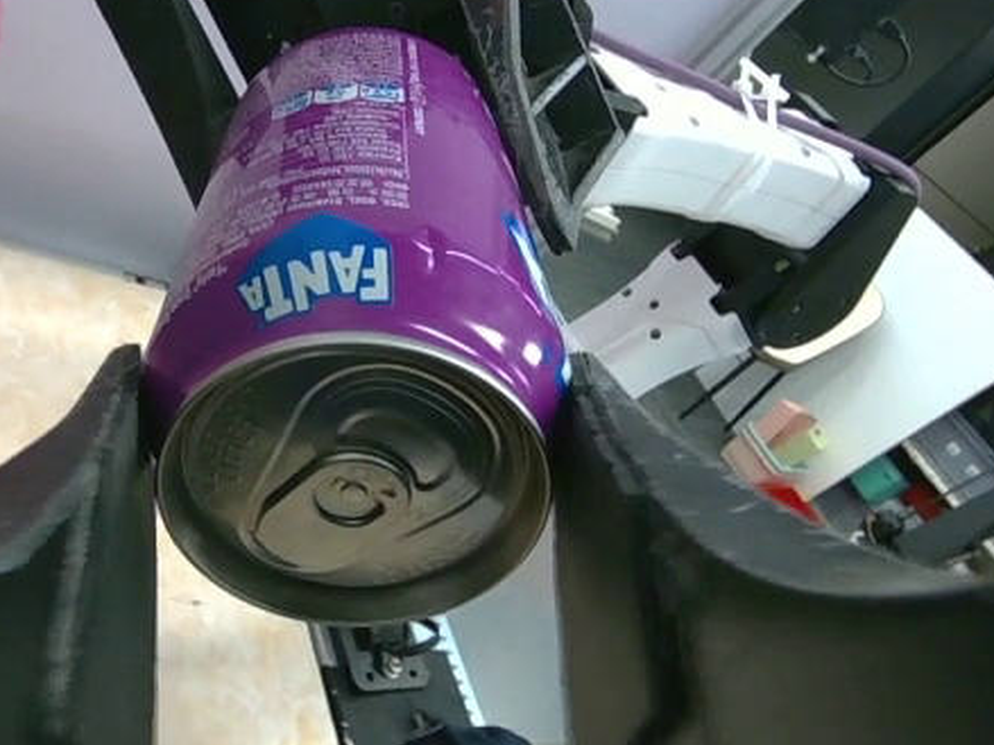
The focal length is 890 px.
> Teleop here, how wide is the purple aluminium can at [358, 367] so I can set the jaws?
Close to 57 mm.
